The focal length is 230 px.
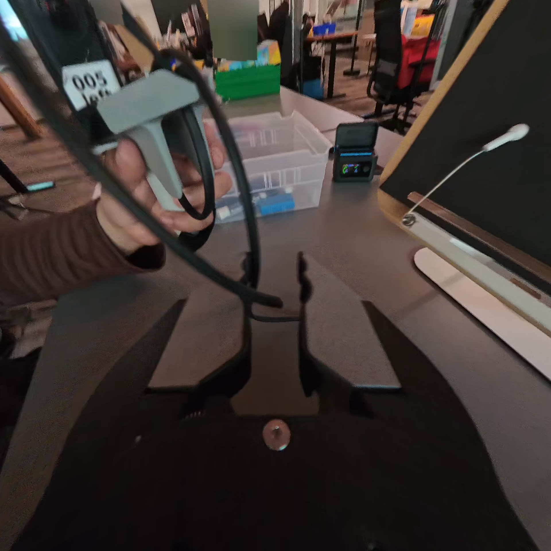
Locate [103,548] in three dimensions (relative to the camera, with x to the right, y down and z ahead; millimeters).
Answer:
(-27, 43, 36)

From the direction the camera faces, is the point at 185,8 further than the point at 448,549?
Yes

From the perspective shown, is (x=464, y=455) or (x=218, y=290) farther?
(x=218, y=290)

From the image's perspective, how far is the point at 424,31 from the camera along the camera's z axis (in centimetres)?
219.0

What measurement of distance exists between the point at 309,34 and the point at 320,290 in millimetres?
5029

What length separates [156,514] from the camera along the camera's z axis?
3.9 centimetres

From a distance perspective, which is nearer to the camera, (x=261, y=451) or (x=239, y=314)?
(x=261, y=451)

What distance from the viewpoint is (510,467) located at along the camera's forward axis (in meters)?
0.167

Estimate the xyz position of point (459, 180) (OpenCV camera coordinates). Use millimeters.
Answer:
(160, -83, 201)

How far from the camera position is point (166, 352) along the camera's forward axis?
72 millimetres

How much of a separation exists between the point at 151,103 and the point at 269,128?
434 millimetres

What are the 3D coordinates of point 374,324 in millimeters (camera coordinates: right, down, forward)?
(35, 18, 83)

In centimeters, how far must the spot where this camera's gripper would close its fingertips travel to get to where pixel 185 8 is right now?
738.8

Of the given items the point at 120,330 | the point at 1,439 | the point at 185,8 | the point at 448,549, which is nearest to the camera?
the point at 448,549

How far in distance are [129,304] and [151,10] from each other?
7489 millimetres

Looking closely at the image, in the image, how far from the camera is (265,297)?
0.109 meters

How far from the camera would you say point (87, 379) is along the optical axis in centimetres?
23.3

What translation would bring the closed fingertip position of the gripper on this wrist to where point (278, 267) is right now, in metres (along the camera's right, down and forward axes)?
(0.005, 0.003, 0.167)

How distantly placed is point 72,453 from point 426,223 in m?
0.252

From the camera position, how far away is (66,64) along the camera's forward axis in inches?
6.60

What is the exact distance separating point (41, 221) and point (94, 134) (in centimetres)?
21.2

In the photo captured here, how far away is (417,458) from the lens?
0.046 metres

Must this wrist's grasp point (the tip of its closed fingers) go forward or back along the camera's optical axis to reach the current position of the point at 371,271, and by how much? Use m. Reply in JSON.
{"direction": "forward", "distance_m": 0.148}

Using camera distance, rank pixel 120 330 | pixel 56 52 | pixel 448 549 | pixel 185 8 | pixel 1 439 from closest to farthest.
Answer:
pixel 448 549, pixel 56 52, pixel 120 330, pixel 1 439, pixel 185 8

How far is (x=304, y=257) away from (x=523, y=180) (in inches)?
7.17

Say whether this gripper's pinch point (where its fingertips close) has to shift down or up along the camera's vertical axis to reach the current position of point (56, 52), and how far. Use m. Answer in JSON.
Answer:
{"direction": "up", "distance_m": 0.142}

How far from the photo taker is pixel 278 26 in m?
2.200
